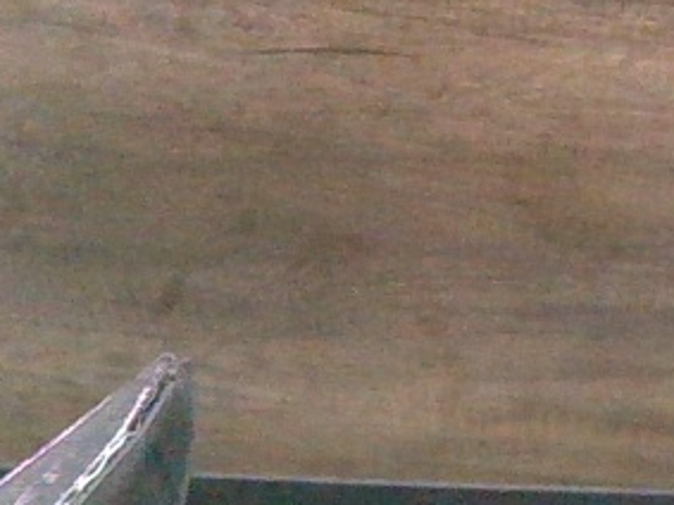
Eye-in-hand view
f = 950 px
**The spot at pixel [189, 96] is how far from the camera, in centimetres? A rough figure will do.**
45 cm or so.

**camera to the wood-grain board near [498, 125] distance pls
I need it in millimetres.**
Maybe 428 mm.

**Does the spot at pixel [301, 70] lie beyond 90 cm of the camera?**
No

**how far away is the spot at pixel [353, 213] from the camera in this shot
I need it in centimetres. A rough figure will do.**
That's 47 cm.

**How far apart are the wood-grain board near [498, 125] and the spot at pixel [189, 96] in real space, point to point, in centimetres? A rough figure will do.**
Just about 14 cm.

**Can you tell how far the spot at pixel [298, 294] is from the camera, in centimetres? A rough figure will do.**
Maybe 51 cm.

